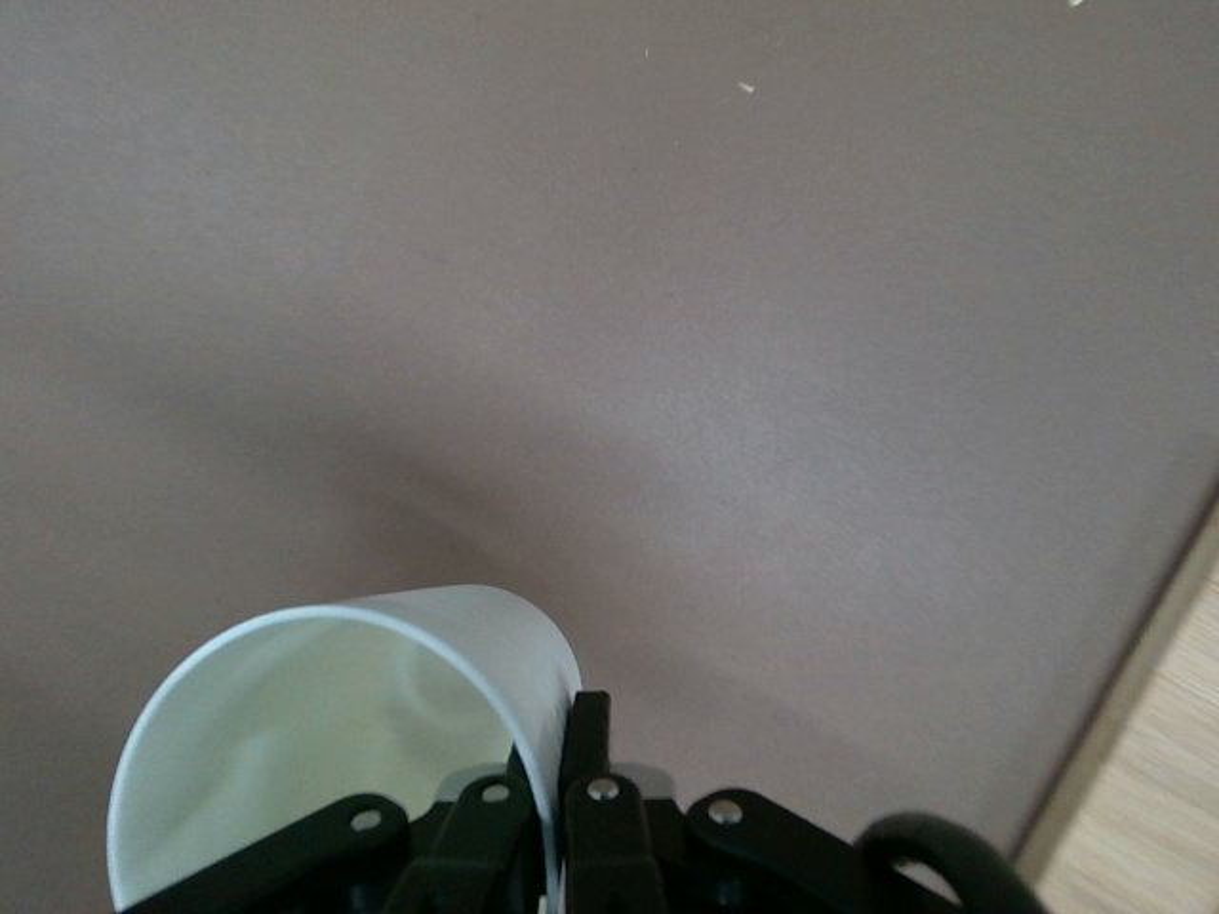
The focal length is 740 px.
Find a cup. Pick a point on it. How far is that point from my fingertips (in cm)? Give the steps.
Where the fingertips would meet: pixel (565, 728), depth ≈ 16.4 cm
Cup: pixel (311, 705), depth ≈ 17.7 cm
Forward = object depth - fingertip depth = 17.7 - 16.4 = 1.3 cm
Right of the fingertips ≈ -6.2 cm
Down from the fingertips ≈ -0.1 cm
Straight-line distance = √(forward² + right² + down²) = √(1.3² + (-6.2)² + (-0.1)²) = 6.3 cm
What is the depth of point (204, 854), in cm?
14.3
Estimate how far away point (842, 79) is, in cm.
26.9
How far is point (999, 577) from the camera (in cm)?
26.9
